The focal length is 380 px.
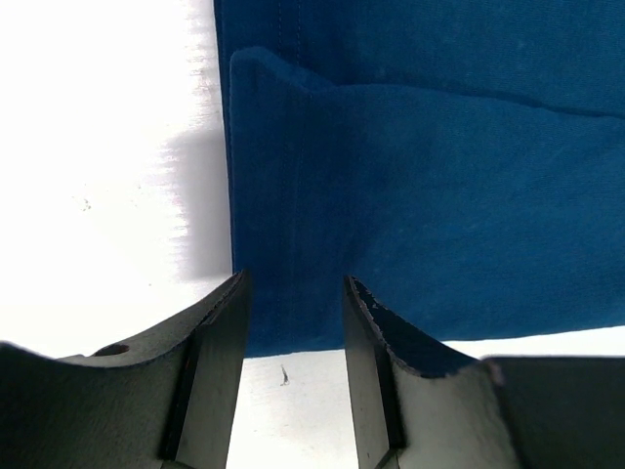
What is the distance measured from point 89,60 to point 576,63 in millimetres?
182

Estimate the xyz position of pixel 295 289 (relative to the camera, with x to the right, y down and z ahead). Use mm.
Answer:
(-7, 23, 170)

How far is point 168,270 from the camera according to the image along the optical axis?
0.160m

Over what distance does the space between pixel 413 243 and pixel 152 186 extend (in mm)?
111

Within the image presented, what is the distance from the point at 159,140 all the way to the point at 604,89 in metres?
0.180

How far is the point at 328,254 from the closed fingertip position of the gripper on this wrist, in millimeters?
23

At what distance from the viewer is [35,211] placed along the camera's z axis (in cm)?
14.1

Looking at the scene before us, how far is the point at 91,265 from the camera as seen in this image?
15.3 cm

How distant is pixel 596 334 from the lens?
22.3 cm

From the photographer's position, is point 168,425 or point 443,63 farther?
point 443,63

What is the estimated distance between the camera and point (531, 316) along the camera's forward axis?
0.194 meters

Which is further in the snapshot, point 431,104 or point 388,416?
point 431,104

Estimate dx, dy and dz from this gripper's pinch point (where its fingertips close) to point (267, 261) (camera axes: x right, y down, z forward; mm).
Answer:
(-13, -7, 13)

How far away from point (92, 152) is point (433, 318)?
0.535ft

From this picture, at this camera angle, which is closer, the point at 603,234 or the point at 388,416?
the point at 388,416

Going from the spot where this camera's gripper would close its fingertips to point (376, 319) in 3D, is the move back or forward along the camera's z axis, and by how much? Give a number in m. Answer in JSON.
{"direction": "back", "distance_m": 0.052}

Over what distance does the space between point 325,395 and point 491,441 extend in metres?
0.185

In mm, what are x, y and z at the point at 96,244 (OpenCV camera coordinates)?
(-85, 3, 150)

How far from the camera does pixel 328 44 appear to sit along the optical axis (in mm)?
134

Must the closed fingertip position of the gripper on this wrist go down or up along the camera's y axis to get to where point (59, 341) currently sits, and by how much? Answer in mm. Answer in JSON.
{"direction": "down", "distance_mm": 28}

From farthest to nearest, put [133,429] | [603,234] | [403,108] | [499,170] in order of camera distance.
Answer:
[603,234] > [499,170] > [403,108] > [133,429]

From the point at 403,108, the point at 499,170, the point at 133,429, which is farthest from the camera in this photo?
the point at 499,170

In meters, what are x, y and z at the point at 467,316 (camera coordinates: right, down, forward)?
(0.078, 0.039, 0.189)

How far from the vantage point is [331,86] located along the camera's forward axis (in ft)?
0.431

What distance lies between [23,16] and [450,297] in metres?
0.196

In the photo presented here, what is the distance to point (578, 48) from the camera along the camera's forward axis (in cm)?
14.9

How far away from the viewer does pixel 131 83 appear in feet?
0.424
